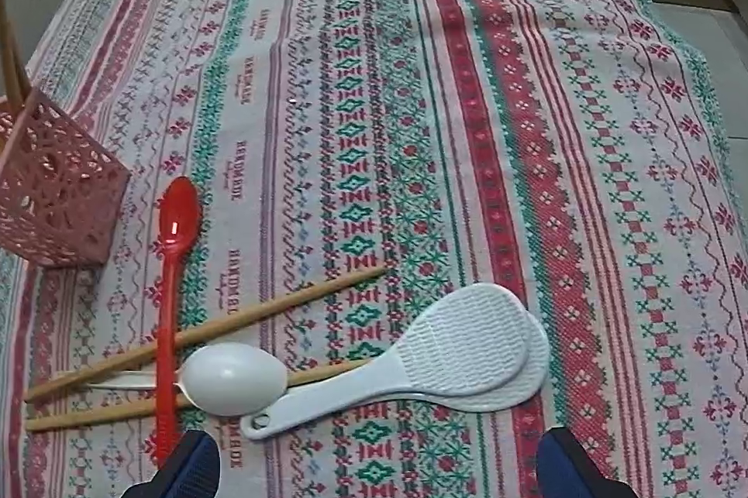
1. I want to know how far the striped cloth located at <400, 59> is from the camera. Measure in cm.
The camera is 26.1cm from the striped cloth located at <400, 59>.
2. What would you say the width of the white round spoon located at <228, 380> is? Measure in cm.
Probably around 3.5cm.
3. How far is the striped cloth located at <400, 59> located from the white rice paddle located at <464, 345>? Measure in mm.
That's roughly 178mm.
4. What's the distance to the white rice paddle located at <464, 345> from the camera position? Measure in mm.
204mm or so.
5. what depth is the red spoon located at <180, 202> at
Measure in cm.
Close to 25.1cm.
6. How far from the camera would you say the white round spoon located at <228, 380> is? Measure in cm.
It's about 21.2cm away.
